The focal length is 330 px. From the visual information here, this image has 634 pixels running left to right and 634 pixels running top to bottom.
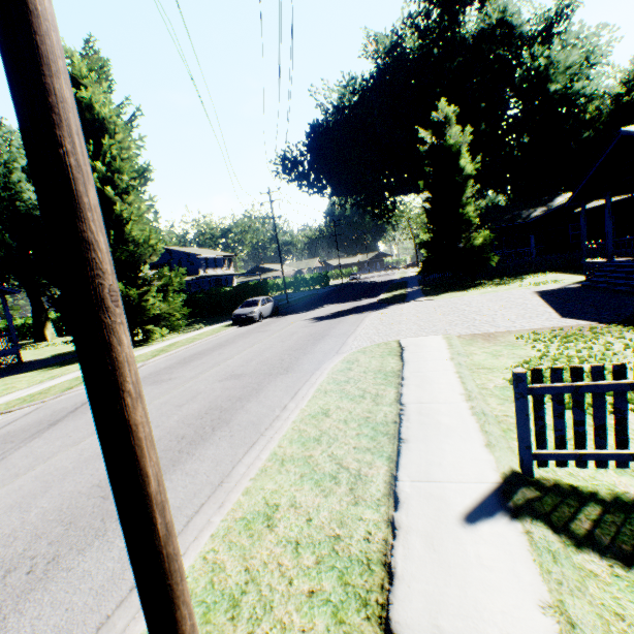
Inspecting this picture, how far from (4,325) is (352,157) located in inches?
2086

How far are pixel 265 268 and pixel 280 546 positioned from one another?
7612 centimetres

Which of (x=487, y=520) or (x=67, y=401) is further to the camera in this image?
(x=67, y=401)

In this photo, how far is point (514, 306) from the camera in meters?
14.5

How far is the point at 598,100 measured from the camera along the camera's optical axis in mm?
46263

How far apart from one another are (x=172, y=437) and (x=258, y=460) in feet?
8.16

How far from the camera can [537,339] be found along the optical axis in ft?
29.6

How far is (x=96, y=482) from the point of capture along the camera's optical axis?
524 centimetres

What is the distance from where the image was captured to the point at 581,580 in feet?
8.62

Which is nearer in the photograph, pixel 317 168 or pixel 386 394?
pixel 386 394

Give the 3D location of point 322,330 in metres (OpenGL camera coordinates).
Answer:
(0.26, -0.67, -15.64)

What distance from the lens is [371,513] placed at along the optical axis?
356 centimetres

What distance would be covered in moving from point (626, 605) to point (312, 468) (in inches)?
125

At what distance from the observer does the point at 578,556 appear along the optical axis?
290cm

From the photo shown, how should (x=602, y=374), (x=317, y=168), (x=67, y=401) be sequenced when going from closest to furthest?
(x=602, y=374) < (x=67, y=401) < (x=317, y=168)

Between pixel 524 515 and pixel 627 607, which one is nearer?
pixel 627 607

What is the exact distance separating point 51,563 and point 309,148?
5433 cm

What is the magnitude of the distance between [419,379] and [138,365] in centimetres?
1186

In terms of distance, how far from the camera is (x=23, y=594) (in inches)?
131

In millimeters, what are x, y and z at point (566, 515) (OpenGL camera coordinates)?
(2516, -2009, -3337)

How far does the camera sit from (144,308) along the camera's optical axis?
67.0ft

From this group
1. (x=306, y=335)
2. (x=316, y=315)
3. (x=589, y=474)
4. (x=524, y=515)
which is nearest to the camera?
(x=524, y=515)

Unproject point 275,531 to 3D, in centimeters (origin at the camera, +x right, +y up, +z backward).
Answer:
(-45, -229, -352)
